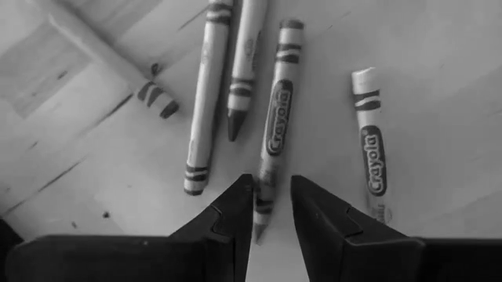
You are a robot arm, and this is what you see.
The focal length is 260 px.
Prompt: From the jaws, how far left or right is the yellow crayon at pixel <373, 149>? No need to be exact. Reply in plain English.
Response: 4 centimeters right to line up with the yellow crayon at pixel <373, 149>.

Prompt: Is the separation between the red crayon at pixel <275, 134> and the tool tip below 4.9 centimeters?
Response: Yep.

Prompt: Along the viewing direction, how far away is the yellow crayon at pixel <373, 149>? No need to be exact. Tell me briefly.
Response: Somewhere near 10 centimeters.

